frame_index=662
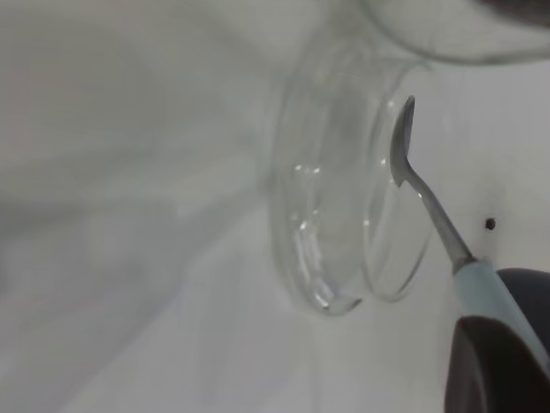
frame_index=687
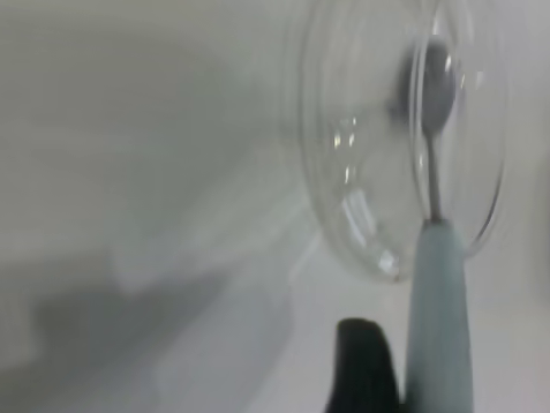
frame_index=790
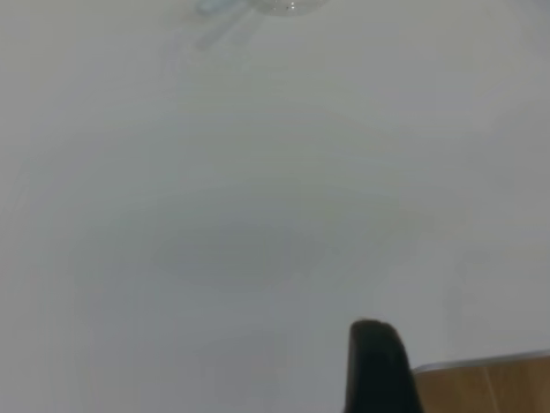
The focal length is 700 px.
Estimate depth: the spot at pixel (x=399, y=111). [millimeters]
About 558 millimeters

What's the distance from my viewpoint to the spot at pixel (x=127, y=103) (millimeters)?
About 557 millimeters

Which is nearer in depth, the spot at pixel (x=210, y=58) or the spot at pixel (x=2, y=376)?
The spot at pixel (x=2, y=376)

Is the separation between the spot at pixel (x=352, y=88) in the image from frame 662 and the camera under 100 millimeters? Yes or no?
No

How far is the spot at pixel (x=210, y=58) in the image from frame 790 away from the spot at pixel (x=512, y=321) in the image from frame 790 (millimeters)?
About 306 millimeters

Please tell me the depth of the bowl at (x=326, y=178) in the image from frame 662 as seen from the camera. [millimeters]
About 228 millimeters

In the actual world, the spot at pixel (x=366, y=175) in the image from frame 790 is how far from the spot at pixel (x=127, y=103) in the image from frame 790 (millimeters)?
About 196 millimeters

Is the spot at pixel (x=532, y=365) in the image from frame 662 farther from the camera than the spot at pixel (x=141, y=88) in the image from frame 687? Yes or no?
No

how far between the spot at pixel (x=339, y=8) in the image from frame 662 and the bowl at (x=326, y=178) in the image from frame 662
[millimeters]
About 53 millimeters

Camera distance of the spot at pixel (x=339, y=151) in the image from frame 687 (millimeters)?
About 191 millimeters

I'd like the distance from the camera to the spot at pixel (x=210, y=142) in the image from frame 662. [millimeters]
About 168 millimeters

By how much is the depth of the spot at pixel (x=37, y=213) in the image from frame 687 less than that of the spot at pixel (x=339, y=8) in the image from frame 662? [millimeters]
110 millimeters

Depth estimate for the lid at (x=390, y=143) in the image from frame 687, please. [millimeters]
About 217 millimeters

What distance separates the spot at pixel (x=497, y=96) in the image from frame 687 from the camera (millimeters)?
About 307 millimeters

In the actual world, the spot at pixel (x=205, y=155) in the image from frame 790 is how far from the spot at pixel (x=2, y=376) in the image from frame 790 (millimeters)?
About 211 millimeters

